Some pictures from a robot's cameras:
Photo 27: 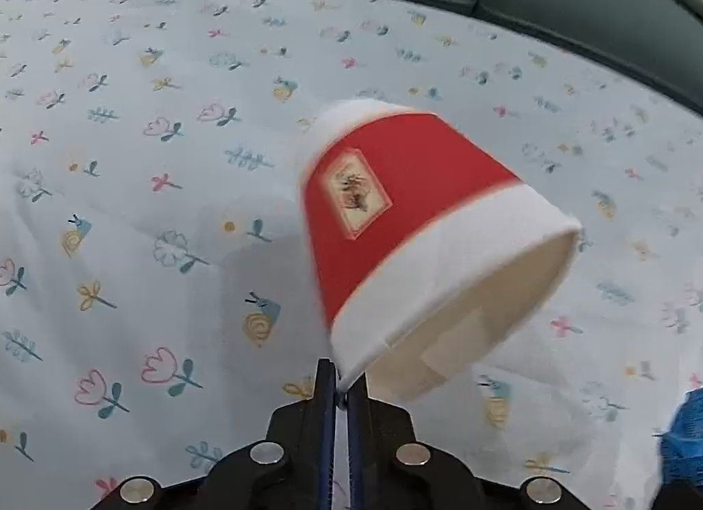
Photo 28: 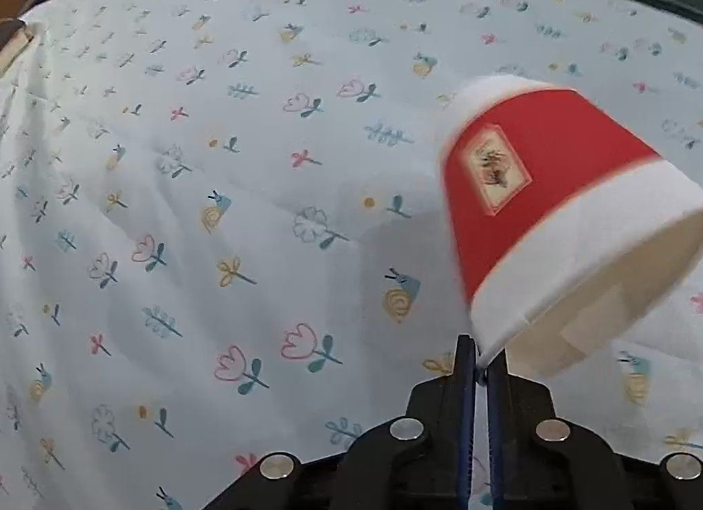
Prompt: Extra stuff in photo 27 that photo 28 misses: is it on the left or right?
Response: right

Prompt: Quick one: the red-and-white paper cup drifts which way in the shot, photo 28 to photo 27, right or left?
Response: left

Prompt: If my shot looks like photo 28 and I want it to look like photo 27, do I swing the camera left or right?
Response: right

